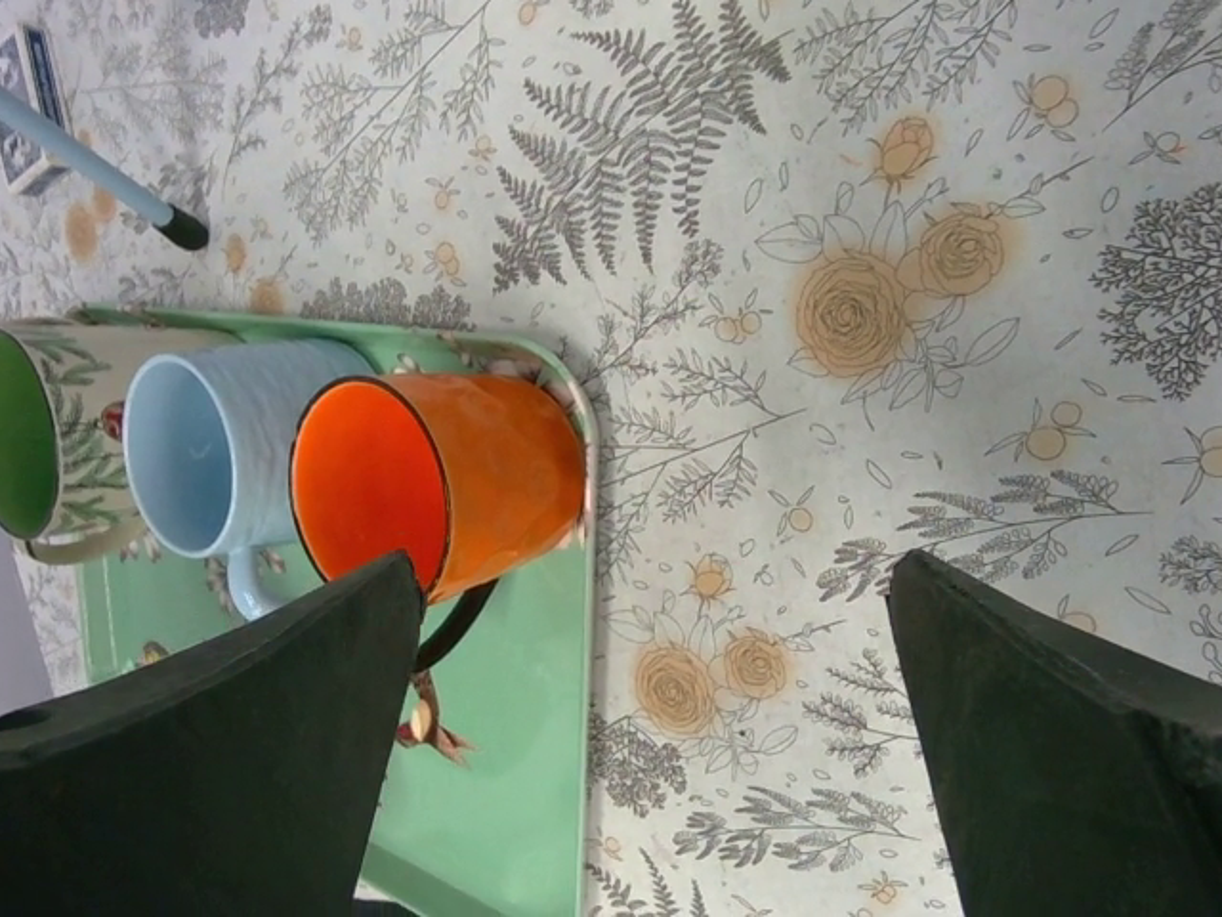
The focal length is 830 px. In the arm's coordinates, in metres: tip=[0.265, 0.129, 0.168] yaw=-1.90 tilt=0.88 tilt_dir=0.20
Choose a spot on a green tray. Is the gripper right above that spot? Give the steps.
Green tray: pixel (478, 830)
Going straight down, the gripper lands at: (905, 459)
Error right in the image: about -0.210 m
Error up in the image: about -0.206 m
Image right, in the arm's axes = (cos(yaw), sin(yaw)) = (cos(-1.90), sin(-1.90)) = (-0.323, -0.946)
Image up, in the arm's axes = (-sin(yaw), cos(yaw)) = (0.946, -0.323)
Move = error right * image right + error up * image up = -0.210 * (-0.323, -0.946) + (-0.206) * (0.946, -0.323) = (-0.127, 0.265) m
Goal = tip + move = (0.265, 0.129) + (-0.127, 0.265) = (0.138, 0.394) m
Distance to move = sqrt((-0.127)^2 + 0.265^2) = 0.294 m
Lined up (within 0.02 m)? 0.294 >= 0.02, so no
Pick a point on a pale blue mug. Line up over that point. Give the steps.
Pale blue mug: pixel (218, 400)
Going straight down, the gripper lands at: (905, 459)
Error right in the image: about -0.255 m
Error up in the image: about 0.020 m
Image right, in the arm's axes = (cos(yaw), sin(yaw)) = (cos(-1.90), sin(-1.90)) = (-0.323, -0.946)
Image up, in the arm's axes = (-sin(yaw), cos(yaw)) = (0.946, -0.323)
Move = error right * image right + error up * image up = -0.255 * (-0.323, -0.946) + 0.020 * (0.946, -0.323) = (0.101, 0.235) m
Goal = tip + move = (0.265, 0.129) + (0.101, 0.235) = (0.366, 0.364) m
Distance to move = sqrt(0.101^2 + 0.235^2) = 0.256 m
Lined up before moving (within 0.02 m)? 0.256 >= 0.02, so no
